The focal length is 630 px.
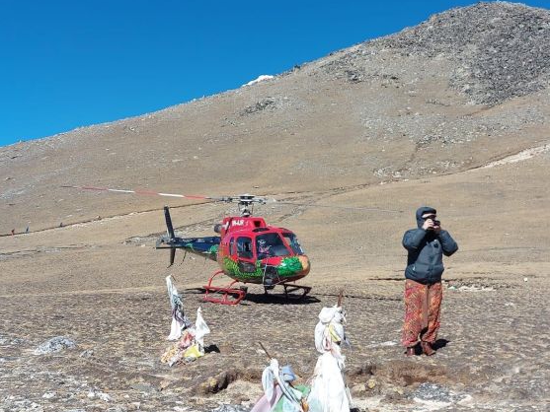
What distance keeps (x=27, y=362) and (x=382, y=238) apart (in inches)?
837

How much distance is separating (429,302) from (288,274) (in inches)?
239

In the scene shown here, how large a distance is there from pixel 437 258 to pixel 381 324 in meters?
3.09

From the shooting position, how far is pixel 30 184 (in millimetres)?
55463

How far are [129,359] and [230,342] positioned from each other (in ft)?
5.18

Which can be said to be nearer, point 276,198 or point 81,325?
point 81,325

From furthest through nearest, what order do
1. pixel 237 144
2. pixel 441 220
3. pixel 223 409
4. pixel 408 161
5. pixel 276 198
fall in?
pixel 237 144 > pixel 408 161 > pixel 276 198 > pixel 441 220 > pixel 223 409

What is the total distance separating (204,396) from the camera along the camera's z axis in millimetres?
7157

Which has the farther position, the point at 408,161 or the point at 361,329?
the point at 408,161

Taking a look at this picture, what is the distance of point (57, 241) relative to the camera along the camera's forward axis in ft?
115

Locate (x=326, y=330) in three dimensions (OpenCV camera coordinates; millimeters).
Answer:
(503, 1218, 6147)

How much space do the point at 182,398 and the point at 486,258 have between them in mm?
17846

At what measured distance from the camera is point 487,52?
244 feet

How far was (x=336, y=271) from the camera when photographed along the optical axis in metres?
22.3

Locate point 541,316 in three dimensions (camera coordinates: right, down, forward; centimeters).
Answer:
(472, 197, 1079)

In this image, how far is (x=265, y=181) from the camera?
48292mm

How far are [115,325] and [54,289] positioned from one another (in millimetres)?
11611

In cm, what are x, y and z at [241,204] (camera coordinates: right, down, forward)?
(-84, -4, 1635)

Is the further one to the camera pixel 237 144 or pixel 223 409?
pixel 237 144

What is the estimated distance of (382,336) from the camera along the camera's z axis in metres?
9.98

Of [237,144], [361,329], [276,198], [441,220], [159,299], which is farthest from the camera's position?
[237,144]

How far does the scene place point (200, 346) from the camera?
28.7 ft

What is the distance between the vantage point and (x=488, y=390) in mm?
6813
